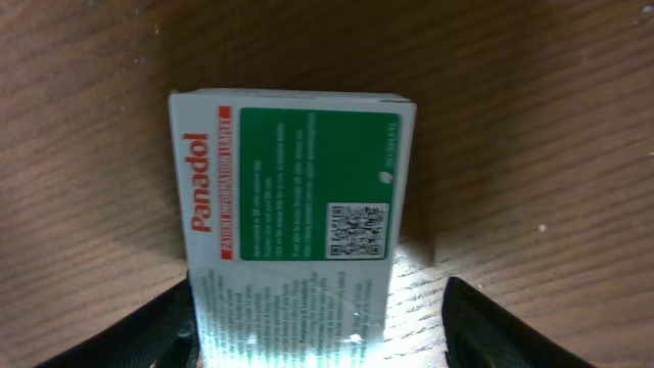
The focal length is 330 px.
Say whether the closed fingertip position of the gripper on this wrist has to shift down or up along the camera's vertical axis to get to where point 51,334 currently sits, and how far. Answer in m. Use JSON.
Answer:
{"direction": "down", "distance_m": 0.019}

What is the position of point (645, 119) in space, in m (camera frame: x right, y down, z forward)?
(0.090, -0.018, 0.092)

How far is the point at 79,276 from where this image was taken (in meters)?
0.109

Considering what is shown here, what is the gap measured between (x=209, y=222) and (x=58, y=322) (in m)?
0.087

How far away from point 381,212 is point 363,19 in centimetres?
5.0

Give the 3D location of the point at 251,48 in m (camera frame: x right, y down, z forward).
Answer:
(-0.019, -0.036, 0.088)

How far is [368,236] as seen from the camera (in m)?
0.077

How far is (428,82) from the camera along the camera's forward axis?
0.090m

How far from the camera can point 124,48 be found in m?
0.088

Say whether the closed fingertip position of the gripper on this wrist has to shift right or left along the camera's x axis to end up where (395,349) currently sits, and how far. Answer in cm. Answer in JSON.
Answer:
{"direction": "right", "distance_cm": 2.6}

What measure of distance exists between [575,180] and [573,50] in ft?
0.122

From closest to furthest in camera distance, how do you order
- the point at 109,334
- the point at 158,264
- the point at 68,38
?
the point at 109,334 < the point at 68,38 < the point at 158,264

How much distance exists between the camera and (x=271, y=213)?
7.4 cm

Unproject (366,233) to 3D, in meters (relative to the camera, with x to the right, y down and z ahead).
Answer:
(0.010, 0.012, 0.077)

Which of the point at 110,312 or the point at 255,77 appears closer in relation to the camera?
the point at 255,77

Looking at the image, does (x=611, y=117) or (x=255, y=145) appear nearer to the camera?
(x=255, y=145)

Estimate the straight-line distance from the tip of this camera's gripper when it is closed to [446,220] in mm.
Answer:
45

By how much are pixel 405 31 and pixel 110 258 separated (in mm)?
113

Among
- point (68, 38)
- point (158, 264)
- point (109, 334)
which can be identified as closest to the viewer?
point (109, 334)

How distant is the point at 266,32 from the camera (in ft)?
0.283

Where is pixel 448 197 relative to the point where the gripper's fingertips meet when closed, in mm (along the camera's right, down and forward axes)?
(38, -30, 5)

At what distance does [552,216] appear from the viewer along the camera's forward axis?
10.1 cm

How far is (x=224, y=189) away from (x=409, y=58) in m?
0.059

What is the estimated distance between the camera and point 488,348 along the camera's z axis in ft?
0.232

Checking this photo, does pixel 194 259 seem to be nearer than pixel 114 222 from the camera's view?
Yes

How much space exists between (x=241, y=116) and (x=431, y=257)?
7.4 centimetres

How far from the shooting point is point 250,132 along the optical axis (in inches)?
2.71
